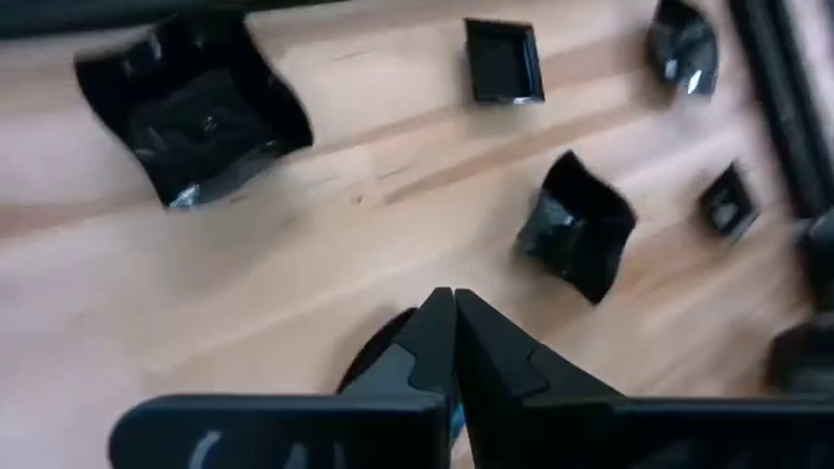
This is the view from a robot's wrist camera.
Input: Determine whether the angular plate at (x=577, y=224) is wider than 3 cm.
Output: Yes.
Input: Would you say the wavy plate at (x=196, y=106) is wider than 20 cm?
Output: No.
Input: Along the viewing direction, how far away is the angular plate at (x=577, y=224) (cm)?
Output: 33.3 cm.
